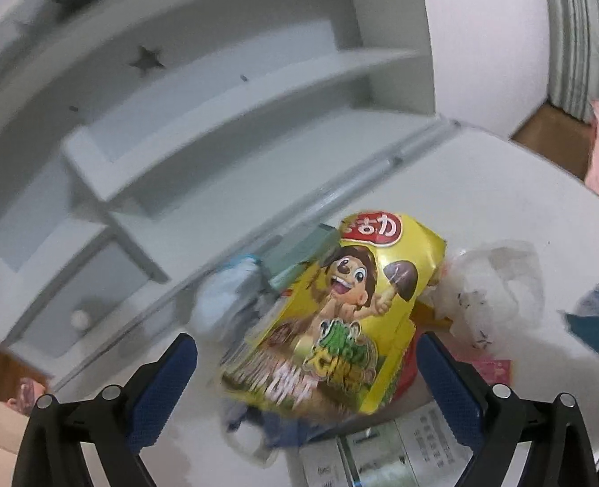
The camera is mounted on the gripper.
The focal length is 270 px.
**Compute the depth of the point at (220, 235) in camera coordinates.
A: 11.8 inches
B: 25.8 inches**
A

**depth of the point at (242, 73)
A: 27.6 inches
B: 13.9 inches**
B

**Please tell me the depth of the point at (465, 417) as seen from the camera.
A: 2.3 inches
B: 1.2 inches**
A

**Quick one: depth of the point at (198, 124)?
A: 18.4 inches
B: 10.0 inches
C: 5.5 inches**
B

**So how far away from us is the point at (231, 246) in this picture?
A: 5.2 inches
B: 1.1 inches
C: 11.1 inches
D: 2.4 inches**
C

